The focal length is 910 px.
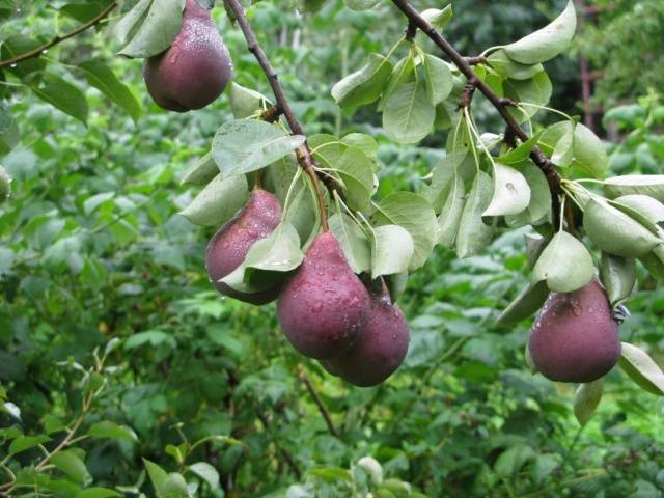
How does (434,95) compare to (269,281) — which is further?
(434,95)

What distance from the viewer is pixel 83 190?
7.35 ft

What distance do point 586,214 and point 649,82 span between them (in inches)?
281

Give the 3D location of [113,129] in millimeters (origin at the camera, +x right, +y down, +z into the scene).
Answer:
(-799, -438, 3334)

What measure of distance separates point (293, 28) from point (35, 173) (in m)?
1.12

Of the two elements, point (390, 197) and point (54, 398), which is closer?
point (390, 197)

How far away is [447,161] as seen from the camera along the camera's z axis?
3.17 ft

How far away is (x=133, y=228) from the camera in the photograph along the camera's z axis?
1882mm

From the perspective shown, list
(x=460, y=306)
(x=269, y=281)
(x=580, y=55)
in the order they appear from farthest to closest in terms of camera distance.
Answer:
(x=580, y=55) > (x=460, y=306) > (x=269, y=281)

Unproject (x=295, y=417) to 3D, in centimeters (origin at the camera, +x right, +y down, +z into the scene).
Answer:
(-9, 43, 232)

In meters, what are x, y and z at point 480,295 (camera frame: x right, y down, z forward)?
(0.35, 0.11, 2.12)

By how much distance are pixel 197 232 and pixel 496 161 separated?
4.43ft

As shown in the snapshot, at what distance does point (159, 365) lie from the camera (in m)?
2.21

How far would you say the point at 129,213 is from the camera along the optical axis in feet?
6.15

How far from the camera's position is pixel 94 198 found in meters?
1.80

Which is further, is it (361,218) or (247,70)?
(247,70)

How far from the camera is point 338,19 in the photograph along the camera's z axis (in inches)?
106

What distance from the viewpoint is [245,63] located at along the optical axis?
2455mm

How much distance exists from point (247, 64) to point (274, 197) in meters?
1.67

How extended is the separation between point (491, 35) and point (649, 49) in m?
3.09

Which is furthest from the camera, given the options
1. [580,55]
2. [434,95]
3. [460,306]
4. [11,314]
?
[580,55]

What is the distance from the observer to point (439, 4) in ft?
28.5

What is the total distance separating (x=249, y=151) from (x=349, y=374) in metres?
0.22
